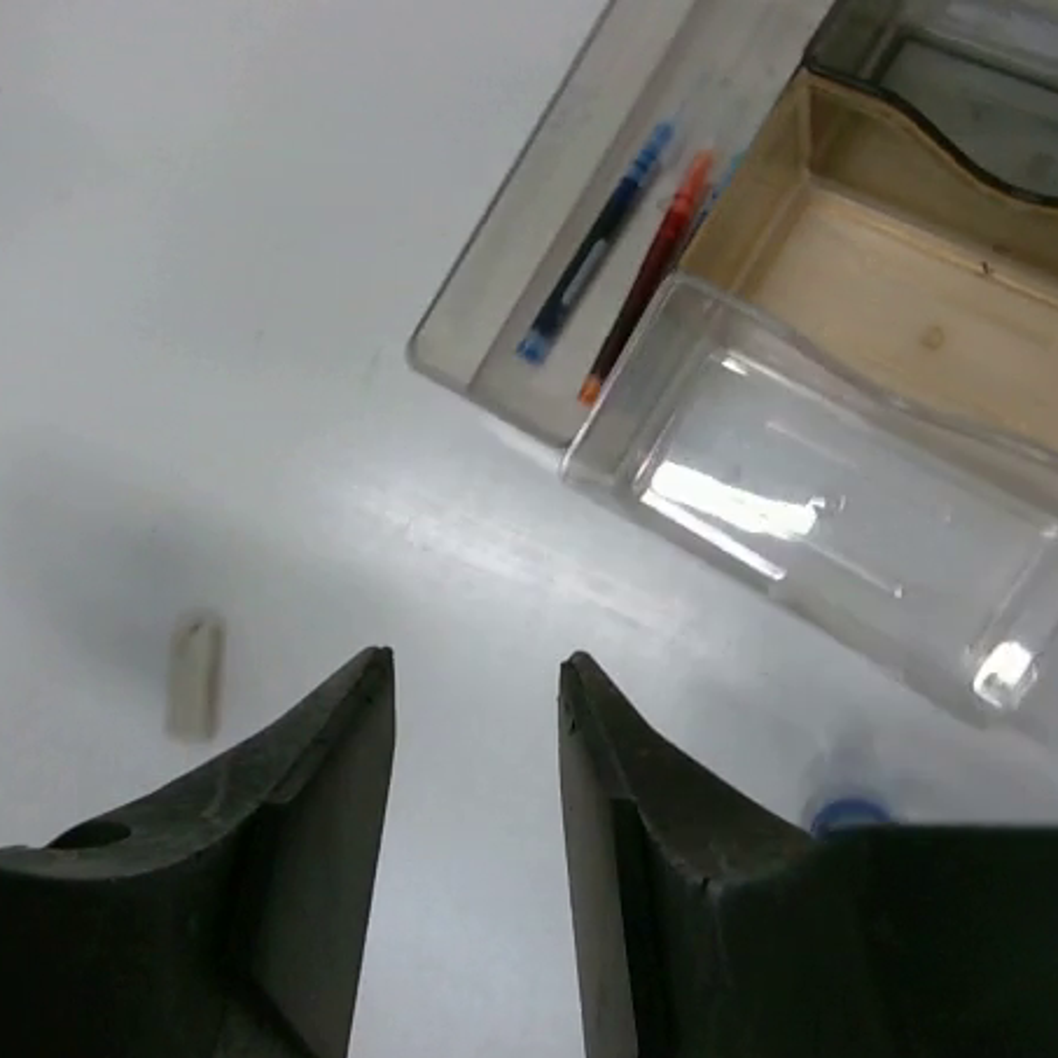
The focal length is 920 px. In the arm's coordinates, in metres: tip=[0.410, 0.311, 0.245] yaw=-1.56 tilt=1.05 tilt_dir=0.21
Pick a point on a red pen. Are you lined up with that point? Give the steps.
Red pen: at (699, 181)
Where the gripper would land if lowered straight down: (680, 682)
Offset right in the image ~ 0.014 m
Offset up in the image ~ 0.202 m
Image right, in the arm's axes = (cos(yaw), sin(yaw)) = (cos(-1.56), sin(-1.56)) = (0.011, -1.000)
Image up, in the arm's axes = (-sin(yaw), cos(yaw)) = (1.000, 0.011)
Move = offset right * image right + offset up * image up = 0.014 * (0.011, -1.000) + 0.202 * (1.000, 0.011) = (0.202, -0.012) m
Target = tip + move = (0.410, 0.311) + (0.202, -0.012) = (0.612, 0.299) m
Distance to move = sqrt(0.202**2 + (-0.012)**2) = 0.202 m
Lined up (within 0.02 m)? 0.202 >= 0.02, so no
